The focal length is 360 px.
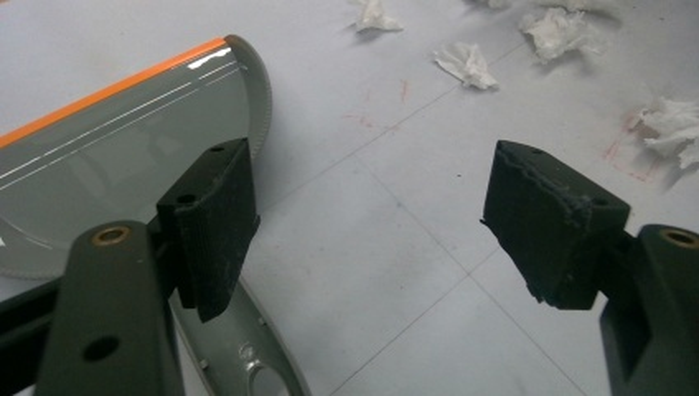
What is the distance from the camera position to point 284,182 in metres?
0.205

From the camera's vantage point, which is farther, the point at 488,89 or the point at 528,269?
the point at 488,89

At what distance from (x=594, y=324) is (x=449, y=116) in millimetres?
135

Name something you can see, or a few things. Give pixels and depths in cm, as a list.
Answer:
- dustpan (122, 155): 21.5 cm

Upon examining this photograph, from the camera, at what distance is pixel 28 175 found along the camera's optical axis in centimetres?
20.9

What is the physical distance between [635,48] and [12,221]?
407 millimetres

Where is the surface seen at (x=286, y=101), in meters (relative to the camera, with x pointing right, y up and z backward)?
(-0.042, 0.063, -0.235)

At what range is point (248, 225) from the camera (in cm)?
10.1

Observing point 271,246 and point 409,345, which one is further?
point 271,246

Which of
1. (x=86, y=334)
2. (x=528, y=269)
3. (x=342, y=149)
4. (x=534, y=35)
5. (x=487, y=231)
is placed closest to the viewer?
(x=86, y=334)

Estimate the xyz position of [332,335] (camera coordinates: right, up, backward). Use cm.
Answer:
(-0.8, -6.3, -16.5)

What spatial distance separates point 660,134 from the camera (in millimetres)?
209

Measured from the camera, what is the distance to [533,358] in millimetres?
158

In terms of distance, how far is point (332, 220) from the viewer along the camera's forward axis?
0.633 feet

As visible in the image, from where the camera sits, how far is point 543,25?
0.251 metres

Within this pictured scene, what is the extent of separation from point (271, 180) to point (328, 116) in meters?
0.057

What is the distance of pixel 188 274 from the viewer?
7.8 cm

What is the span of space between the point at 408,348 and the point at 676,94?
0.237m
